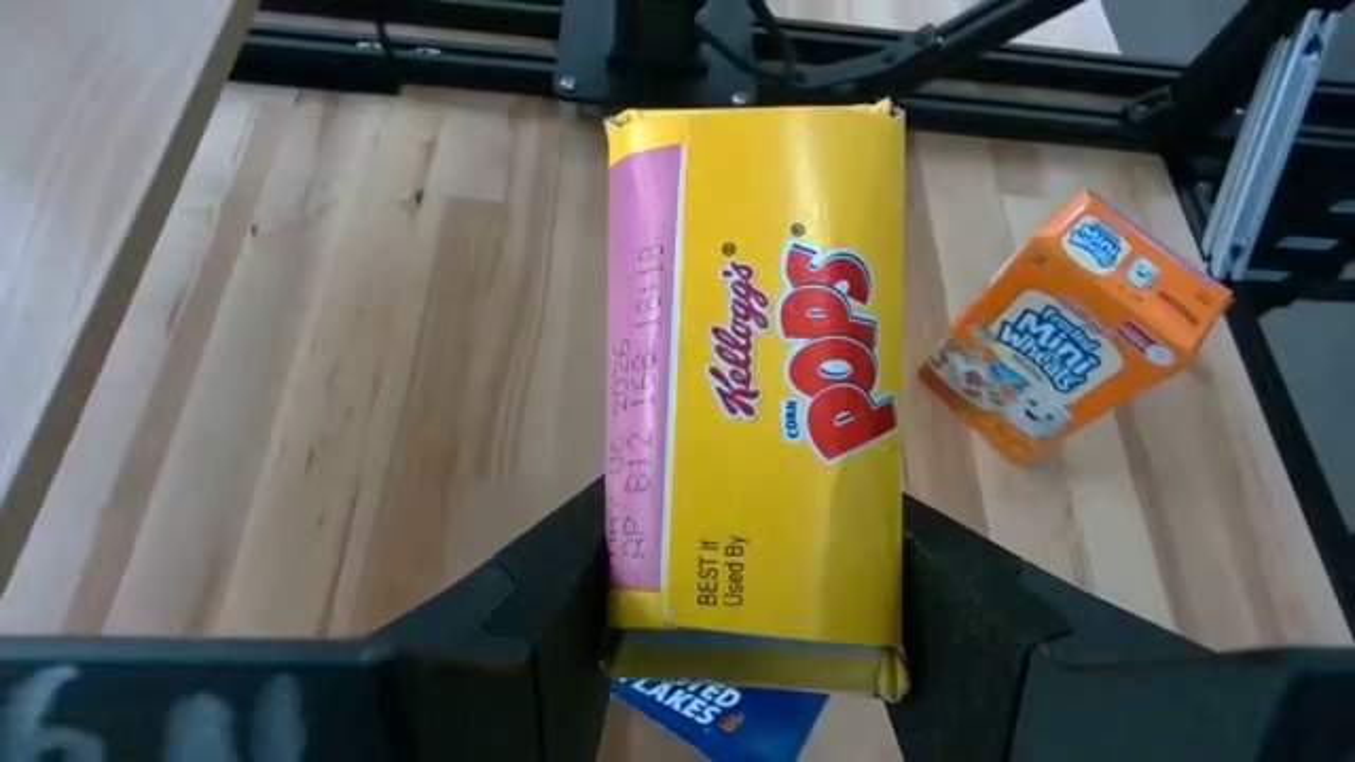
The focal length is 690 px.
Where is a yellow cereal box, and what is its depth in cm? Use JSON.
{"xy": [754, 236], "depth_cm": 8.0}
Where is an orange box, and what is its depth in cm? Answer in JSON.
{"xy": [1093, 314], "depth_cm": 27.7}
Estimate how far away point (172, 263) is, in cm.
36.2
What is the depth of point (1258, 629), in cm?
34.0
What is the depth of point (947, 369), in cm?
35.9
